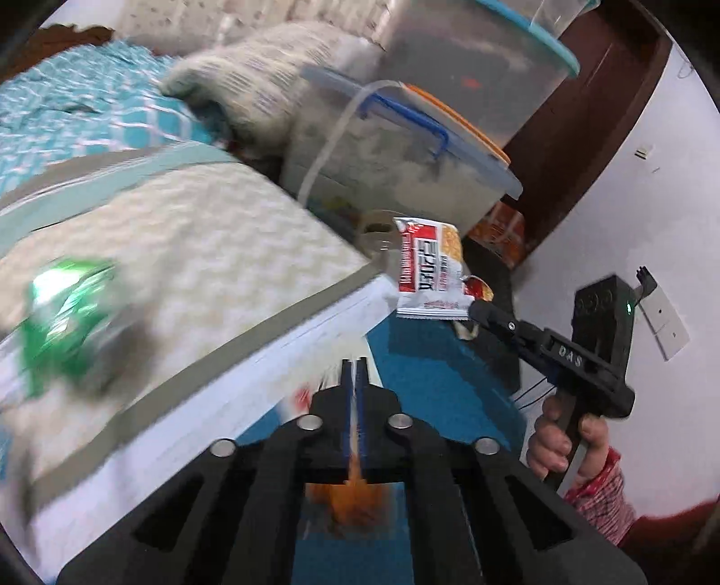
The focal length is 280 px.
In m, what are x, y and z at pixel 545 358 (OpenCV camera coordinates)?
(0.136, 0.040, 0.159)

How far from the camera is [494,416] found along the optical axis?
253mm

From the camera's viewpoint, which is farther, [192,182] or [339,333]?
[192,182]

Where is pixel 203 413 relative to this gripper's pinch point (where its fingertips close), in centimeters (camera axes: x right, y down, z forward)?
(-10.0, 3.9, 2.4)

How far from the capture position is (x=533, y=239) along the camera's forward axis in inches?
42.52

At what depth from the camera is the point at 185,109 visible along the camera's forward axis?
1.390 ft

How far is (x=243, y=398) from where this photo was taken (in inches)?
6.87

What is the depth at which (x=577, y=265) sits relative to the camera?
0.792 metres

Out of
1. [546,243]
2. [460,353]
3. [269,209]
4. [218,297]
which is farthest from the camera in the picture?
[546,243]

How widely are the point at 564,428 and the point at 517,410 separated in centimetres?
11.8

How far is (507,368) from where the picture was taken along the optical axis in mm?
725

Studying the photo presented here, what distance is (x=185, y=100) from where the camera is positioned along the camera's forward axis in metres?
0.436

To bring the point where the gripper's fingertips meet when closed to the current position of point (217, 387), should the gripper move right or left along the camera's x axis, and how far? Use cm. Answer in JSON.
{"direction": "left", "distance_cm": 9.5}

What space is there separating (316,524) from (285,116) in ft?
2.016

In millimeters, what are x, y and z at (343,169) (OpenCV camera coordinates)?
(-19, -248, 472)

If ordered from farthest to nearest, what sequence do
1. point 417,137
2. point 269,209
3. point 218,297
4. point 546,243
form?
point 546,243
point 417,137
point 269,209
point 218,297

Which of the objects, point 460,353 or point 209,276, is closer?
point 209,276

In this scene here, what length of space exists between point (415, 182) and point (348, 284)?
0.272 meters

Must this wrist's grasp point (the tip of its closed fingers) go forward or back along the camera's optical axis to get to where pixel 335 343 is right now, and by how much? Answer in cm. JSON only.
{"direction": "forward", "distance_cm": 10.8}

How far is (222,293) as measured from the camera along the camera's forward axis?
8.76 inches

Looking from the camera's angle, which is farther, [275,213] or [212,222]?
[275,213]

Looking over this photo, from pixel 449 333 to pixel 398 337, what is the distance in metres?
0.070

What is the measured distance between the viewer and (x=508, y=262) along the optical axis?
1141 mm

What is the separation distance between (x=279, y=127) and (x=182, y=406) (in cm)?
52.2

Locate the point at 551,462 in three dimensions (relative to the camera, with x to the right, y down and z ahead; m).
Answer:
(0.165, 0.133, 0.157)

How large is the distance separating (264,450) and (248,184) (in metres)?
0.367

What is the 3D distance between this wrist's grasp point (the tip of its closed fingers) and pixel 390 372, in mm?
118
